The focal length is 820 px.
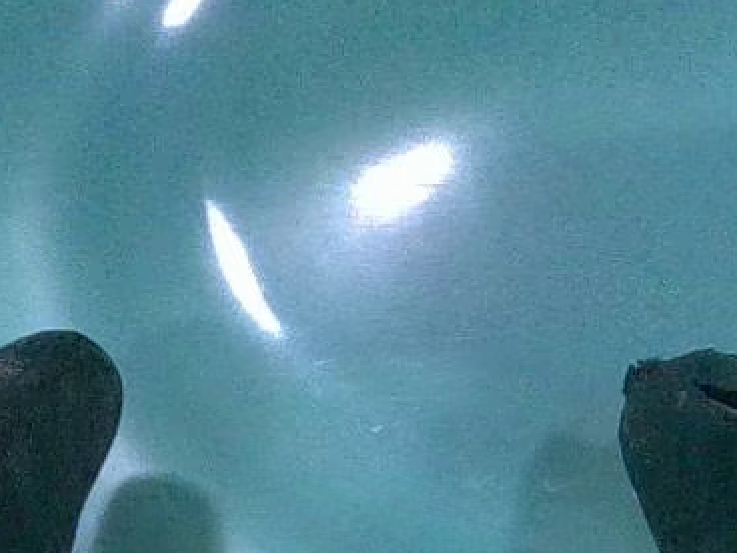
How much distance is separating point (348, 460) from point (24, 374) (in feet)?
0.177

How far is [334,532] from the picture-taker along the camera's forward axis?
0.112m

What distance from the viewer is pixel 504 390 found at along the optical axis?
4.66 inches

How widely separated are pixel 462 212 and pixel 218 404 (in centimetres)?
5.0

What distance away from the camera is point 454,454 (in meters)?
0.116

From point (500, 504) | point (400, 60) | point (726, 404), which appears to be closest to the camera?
point (726, 404)

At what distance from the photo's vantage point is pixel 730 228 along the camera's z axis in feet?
0.385

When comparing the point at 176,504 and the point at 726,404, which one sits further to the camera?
the point at 176,504

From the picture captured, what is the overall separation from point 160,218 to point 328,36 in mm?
47

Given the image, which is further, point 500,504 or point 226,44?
point 226,44

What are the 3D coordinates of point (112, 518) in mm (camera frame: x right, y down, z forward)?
(-37, 35, 114)

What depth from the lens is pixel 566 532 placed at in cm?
10.5

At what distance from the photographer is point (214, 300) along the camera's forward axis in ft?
0.454

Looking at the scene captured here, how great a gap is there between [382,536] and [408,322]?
0.110ft

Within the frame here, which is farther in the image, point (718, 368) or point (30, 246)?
point (30, 246)

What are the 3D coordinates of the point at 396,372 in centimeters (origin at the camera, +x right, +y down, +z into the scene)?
(0.4, 1.5, 12.5)

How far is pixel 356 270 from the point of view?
135 millimetres

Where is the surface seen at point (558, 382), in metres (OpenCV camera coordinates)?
(0.026, 0.015, 0.116)

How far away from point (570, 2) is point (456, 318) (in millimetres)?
58

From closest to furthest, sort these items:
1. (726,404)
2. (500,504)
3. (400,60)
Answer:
1. (726,404)
2. (500,504)
3. (400,60)

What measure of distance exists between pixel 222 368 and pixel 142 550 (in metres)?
0.032

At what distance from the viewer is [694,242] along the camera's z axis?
0.118 m

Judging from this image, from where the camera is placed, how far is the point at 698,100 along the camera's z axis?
0.128 m
